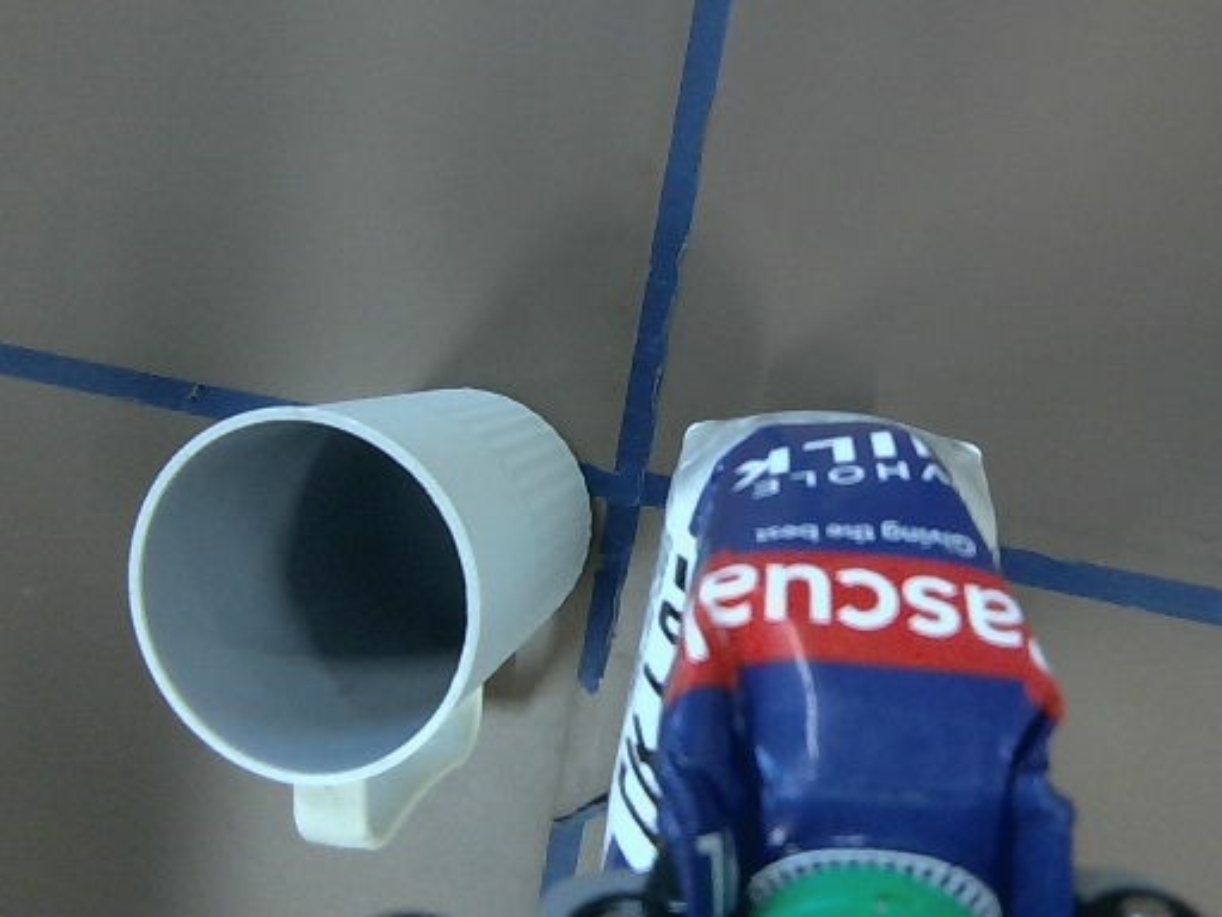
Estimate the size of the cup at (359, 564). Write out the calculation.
Actual span ≈ 11.3 cm
Edge pixels: (199, 733), (514, 403)
Apparent span = √((514 - 199)² + (733 - 403)²) = 456 px
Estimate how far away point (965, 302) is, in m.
0.303
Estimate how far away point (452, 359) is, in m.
0.327
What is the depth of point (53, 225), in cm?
34.4
